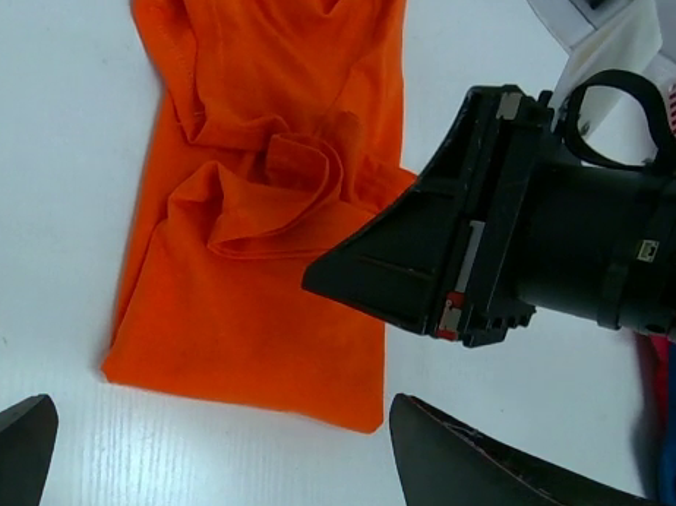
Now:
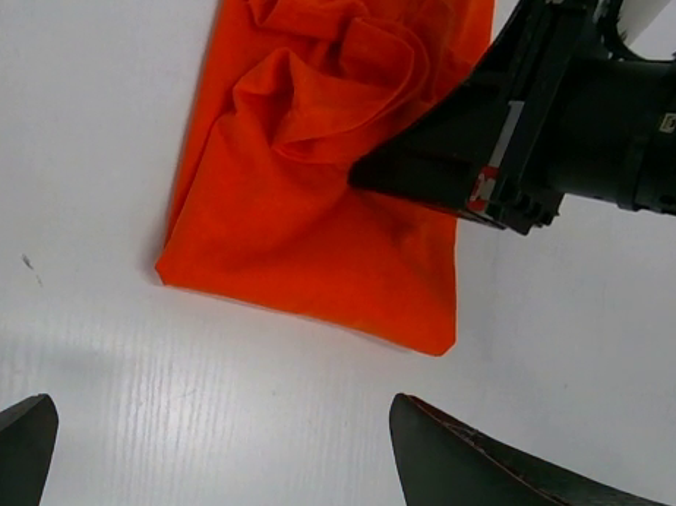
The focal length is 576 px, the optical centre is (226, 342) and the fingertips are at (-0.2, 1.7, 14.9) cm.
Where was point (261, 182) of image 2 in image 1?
[197, 279]
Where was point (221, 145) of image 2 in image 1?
[161, 249]
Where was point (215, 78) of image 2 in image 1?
[153, 189]
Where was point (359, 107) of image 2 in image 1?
[283, 209]
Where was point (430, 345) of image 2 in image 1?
[362, 425]
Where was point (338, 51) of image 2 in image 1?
[263, 161]
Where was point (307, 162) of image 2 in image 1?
[239, 259]
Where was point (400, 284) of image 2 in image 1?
[332, 373]
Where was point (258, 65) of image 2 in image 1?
[191, 176]
